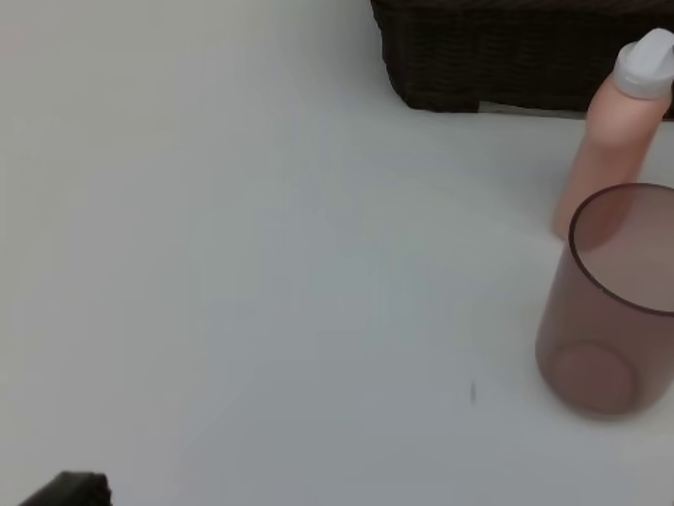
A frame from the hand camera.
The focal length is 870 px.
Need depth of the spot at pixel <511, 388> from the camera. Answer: About 16.3 in
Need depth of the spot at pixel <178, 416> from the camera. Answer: About 15.8 in
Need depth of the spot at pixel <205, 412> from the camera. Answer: About 15.9 in
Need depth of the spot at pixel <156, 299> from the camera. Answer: About 17.4 in
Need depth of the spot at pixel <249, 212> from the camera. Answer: About 18.8 in
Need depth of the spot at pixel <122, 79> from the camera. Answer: About 21.2 in
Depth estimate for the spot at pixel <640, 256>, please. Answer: About 14.7 in
